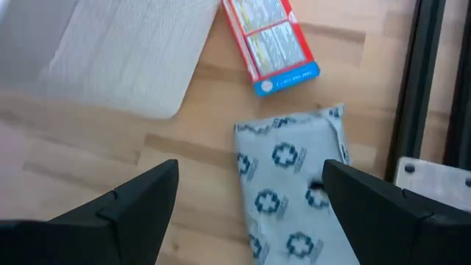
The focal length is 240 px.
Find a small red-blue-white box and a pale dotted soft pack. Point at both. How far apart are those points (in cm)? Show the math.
Small red-blue-white box: pixel (268, 40), depth: about 27.7 cm
Pale dotted soft pack: pixel (295, 177), depth: about 23.2 cm
Difference in the image plane: about 15.1 cm
Depth difference = 27.7 - 23.2 = 4.5 cm
Distance = sqrt(difference in the image plane^2 + depth difference^2) = sqrt(15.1^2 + 4.5^2) = 15.8 cm
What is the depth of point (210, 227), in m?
0.28
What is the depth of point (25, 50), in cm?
33.2
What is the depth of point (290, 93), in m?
0.28
